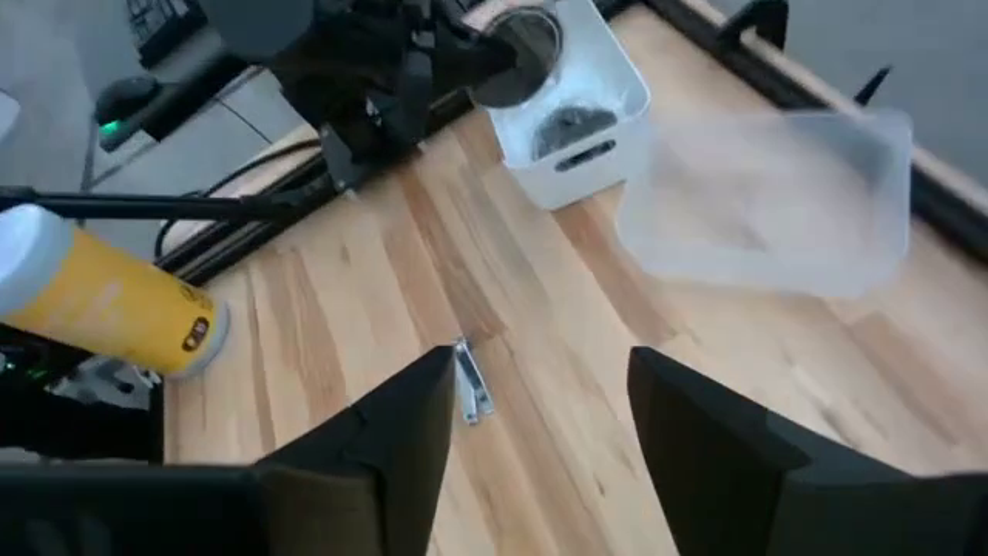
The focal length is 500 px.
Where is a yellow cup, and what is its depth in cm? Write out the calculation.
Position in the image: (90, 298)
Edge pixels: (77, 346), (124, 252)
Apparent span = sqrt((124 - 77)^2 + (346 - 252)^2) = 105 px
Physical span: about 10.1 cm
Distance from the camera = focal length * physical span / apparent span = 500 * 10.1 / 105 = 48.1 cm
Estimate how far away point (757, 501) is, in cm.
6.2
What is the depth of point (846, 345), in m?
0.355
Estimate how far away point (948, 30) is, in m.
1.311
